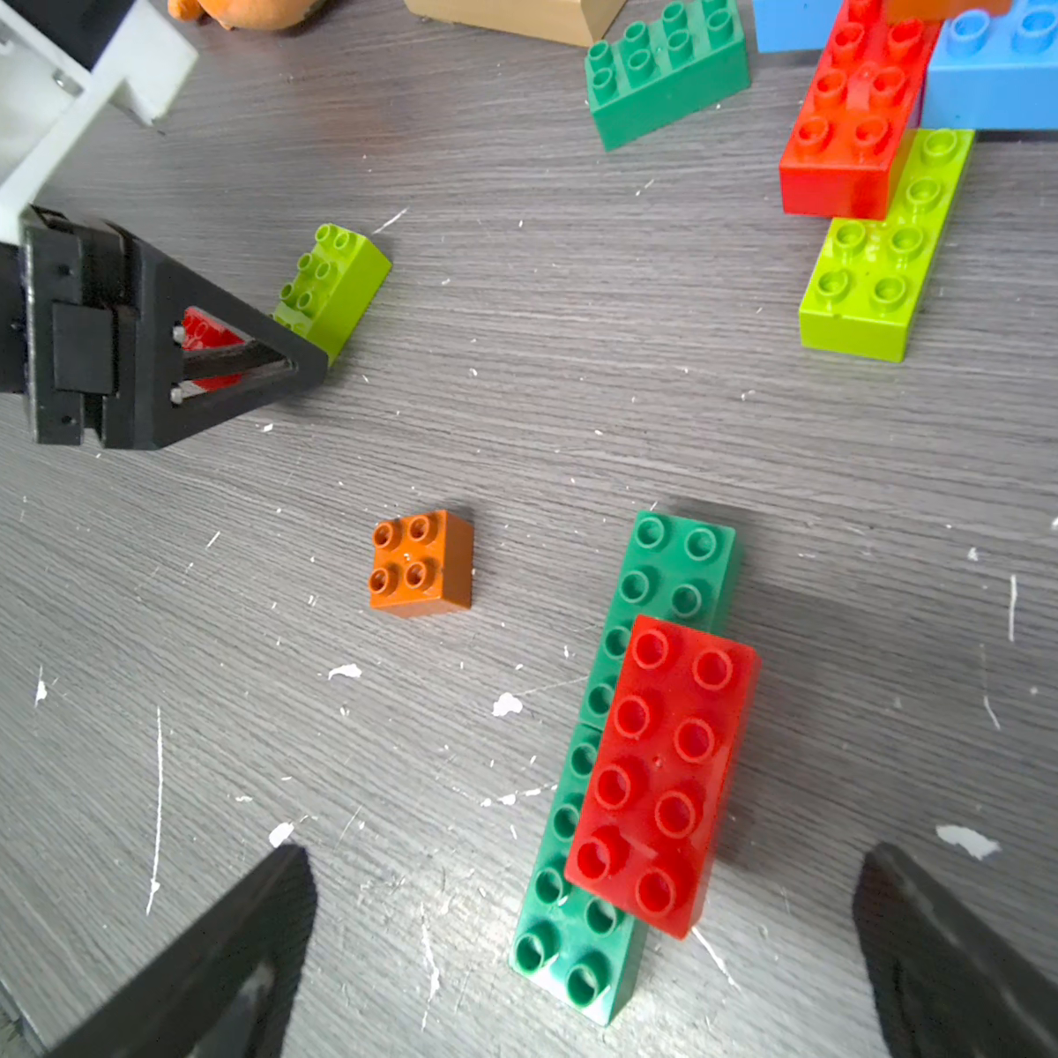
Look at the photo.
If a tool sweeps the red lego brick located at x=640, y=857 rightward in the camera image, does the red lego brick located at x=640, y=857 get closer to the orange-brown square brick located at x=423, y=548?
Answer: no
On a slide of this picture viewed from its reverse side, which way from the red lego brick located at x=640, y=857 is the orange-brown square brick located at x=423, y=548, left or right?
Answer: right
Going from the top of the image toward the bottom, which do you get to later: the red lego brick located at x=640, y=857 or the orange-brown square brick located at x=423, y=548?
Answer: the red lego brick
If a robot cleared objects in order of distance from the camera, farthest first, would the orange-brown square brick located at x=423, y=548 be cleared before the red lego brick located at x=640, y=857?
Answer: yes
